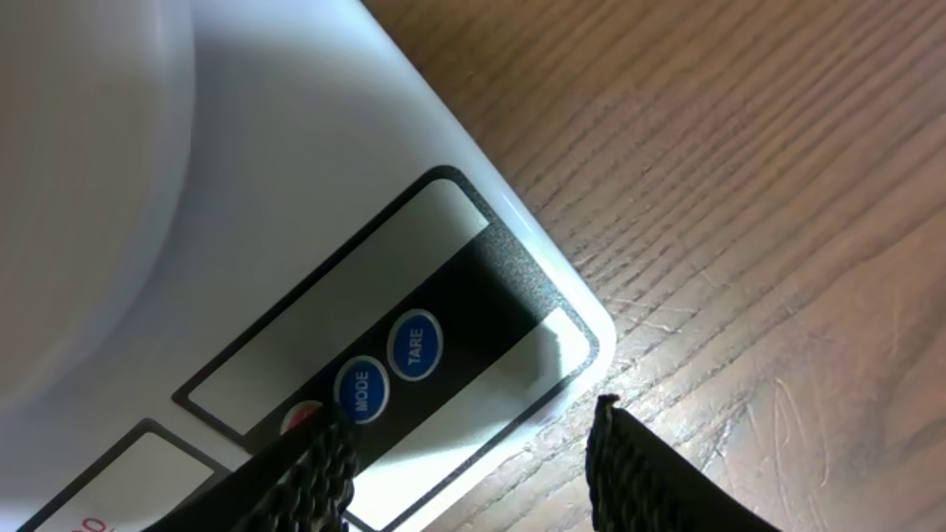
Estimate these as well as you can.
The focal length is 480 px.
**Question:** Could you tell me how long the display located at (333, 302) is in the real world? Tell me briefly.
**Answer:** The length of the display located at (333, 302) is about 6 cm.

**Question:** If I'm looking through this camera, how far away is the display located at (333, 302)? Tell me briefly.
**Answer:** Looking through the camera, the display located at (333, 302) is about 9 cm away.

